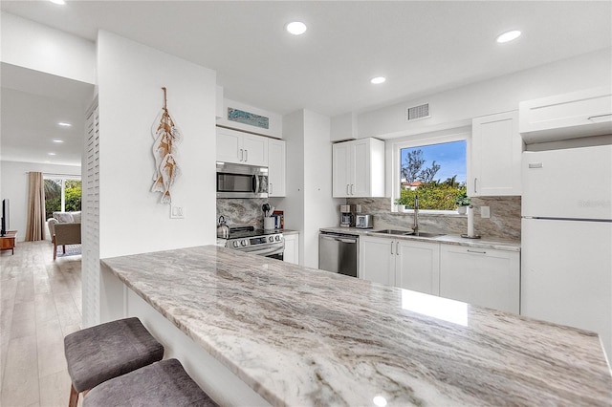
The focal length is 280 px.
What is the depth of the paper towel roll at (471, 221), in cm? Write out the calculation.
Edges: (470, 205), (470, 237)
Physical size ≈ 35.0 cm
Apparent size = 237 - 205 = 32 px
Depth = focal length · physical size / apparent size = 280 · 35.0 / 32 = 306.2 cm
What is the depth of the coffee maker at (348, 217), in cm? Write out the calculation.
Edges: (348, 204), (348, 227)
Physical size ≈ 34.8 cm
Apparent size = 227 - 204 = 23 px
Depth = focal length · physical size / apparent size = 280 · 34.8 / 23 = 423.7 cm
